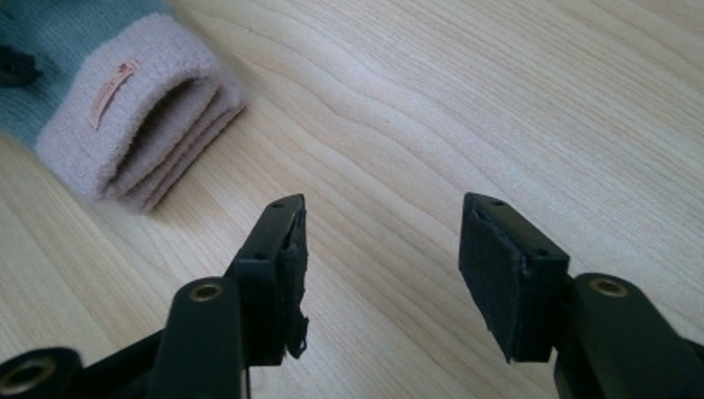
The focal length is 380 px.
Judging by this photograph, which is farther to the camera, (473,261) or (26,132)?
(26,132)

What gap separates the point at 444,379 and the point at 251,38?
0.184 metres

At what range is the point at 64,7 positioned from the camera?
199 mm

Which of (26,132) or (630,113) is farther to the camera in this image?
(26,132)

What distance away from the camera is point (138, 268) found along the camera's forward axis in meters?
0.172

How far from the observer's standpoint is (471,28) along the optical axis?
18.0cm

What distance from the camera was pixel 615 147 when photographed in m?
0.157

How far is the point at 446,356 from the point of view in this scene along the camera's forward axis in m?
0.147

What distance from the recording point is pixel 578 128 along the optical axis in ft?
0.530

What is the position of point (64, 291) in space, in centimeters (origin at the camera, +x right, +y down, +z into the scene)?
(-13.4, 4.3, 17.5)

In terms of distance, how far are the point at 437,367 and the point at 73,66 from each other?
0.226m

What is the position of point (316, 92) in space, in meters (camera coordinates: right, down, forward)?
(-0.017, -0.052, 0.183)

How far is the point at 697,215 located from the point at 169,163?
220 millimetres

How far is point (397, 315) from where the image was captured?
0.153 metres

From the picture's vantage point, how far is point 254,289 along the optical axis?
0.071 m

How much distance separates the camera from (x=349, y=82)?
0.182 metres

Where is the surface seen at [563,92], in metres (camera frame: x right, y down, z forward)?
(0.095, -0.048, 0.166)

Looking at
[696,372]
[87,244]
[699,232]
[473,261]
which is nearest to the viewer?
[696,372]

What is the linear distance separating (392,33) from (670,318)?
168mm

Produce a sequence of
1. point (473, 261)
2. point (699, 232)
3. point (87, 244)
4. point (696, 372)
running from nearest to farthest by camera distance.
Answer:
point (696, 372) → point (473, 261) → point (699, 232) → point (87, 244)

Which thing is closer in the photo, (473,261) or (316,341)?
(473,261)

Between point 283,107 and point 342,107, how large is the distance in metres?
0.029
